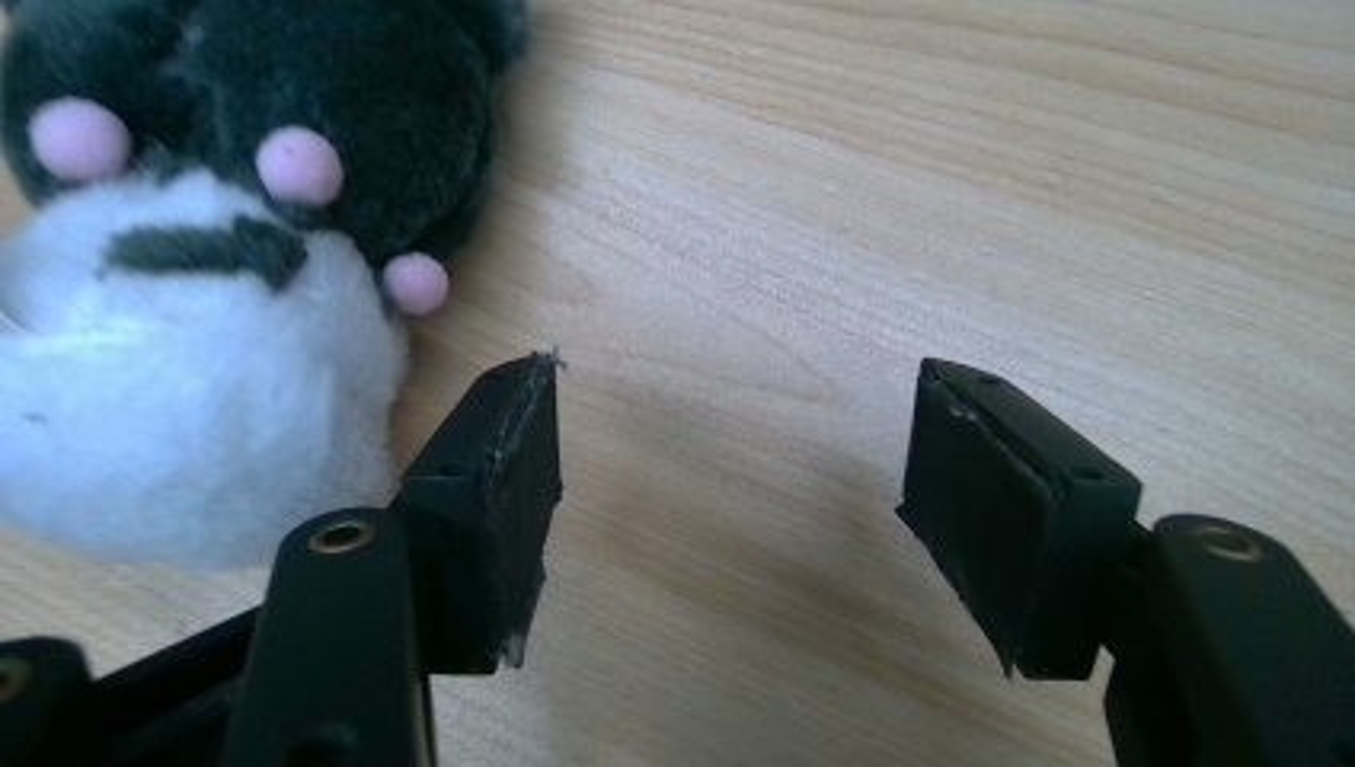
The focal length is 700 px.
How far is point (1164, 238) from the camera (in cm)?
12.9
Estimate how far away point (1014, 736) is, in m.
0.106
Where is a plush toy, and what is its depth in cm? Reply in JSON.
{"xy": [206, 340], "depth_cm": 8.0}
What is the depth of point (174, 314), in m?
0.079
